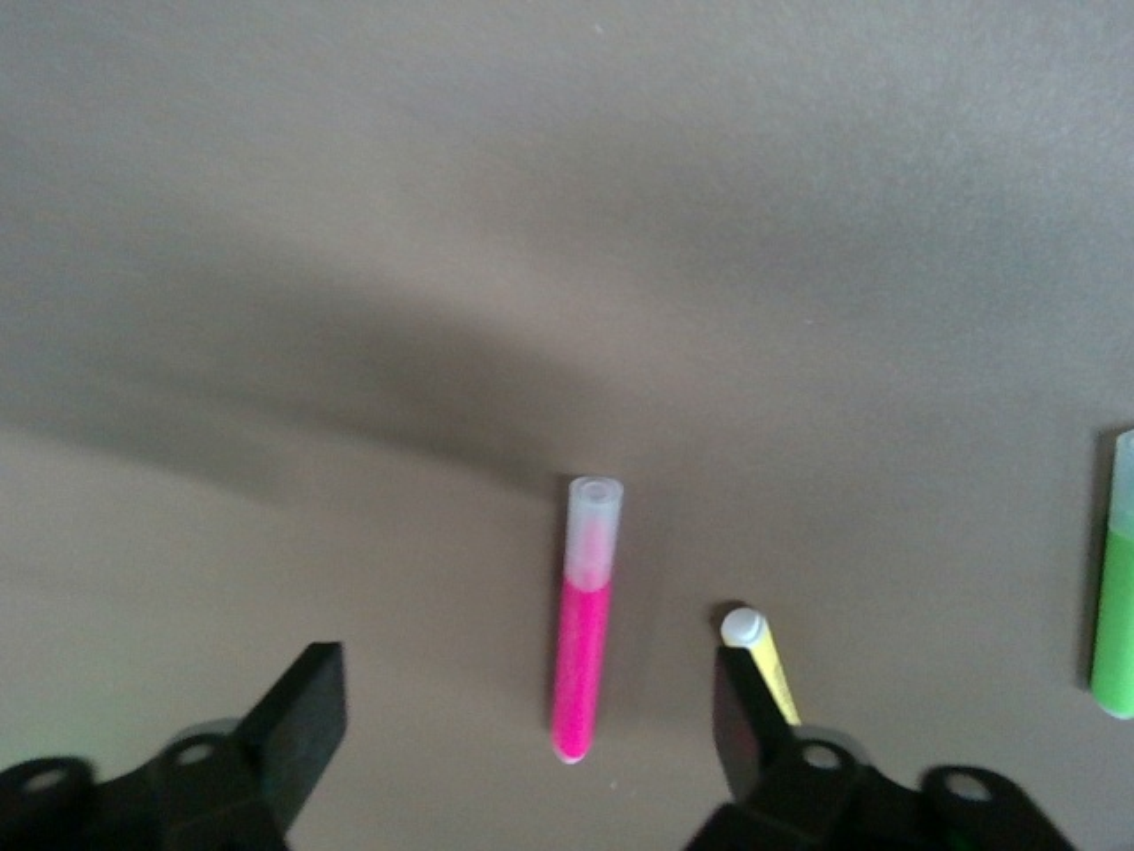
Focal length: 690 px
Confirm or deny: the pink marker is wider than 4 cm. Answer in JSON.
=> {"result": false}
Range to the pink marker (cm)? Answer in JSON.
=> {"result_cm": 21.1}
